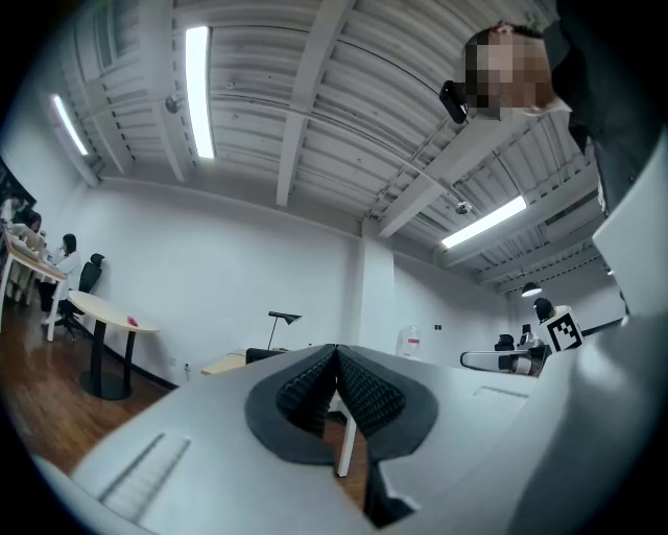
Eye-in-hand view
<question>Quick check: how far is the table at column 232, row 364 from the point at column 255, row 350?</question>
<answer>50 centimeters</answer>
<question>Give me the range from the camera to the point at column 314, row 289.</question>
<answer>208 centimeters</answer>
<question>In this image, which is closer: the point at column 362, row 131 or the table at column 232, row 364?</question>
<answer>The table at column 232, row 364</answer>
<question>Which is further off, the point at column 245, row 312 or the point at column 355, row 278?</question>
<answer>The point at column 355, row 278</answer>
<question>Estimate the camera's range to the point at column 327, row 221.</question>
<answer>241 centimeters</answer>
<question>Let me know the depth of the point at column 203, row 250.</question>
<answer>171 centimeters</answer>
